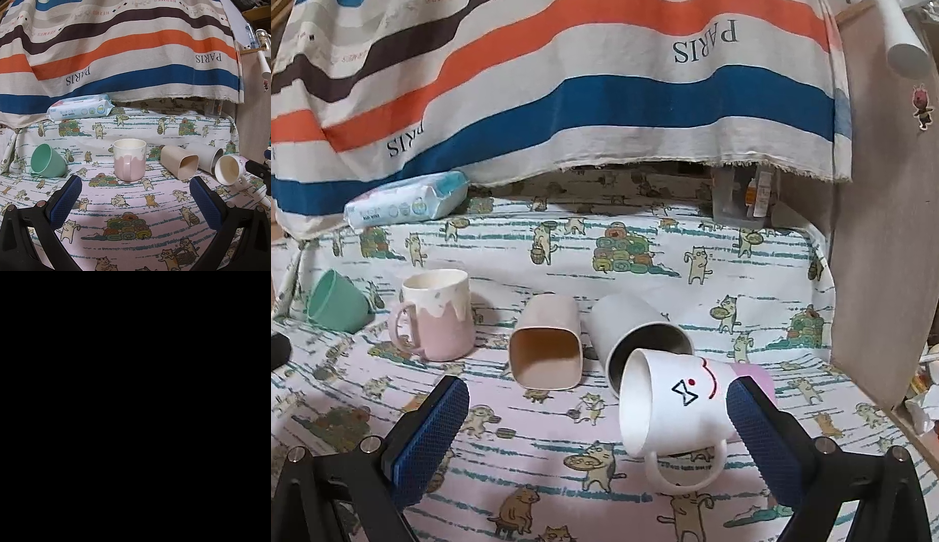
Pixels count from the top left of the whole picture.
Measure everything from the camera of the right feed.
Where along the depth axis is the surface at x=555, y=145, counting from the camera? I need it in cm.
It's about 35.2 centimeters away.
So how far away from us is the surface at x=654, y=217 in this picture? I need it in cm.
Looks like 41.2 centimeters.
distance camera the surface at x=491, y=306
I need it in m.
Somewhere near 0.416 meters.
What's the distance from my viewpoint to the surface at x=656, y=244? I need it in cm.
Around 38.3 centimeters.
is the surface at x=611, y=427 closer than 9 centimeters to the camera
no
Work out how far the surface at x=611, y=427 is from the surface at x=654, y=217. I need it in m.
Close to 0.274 meters.
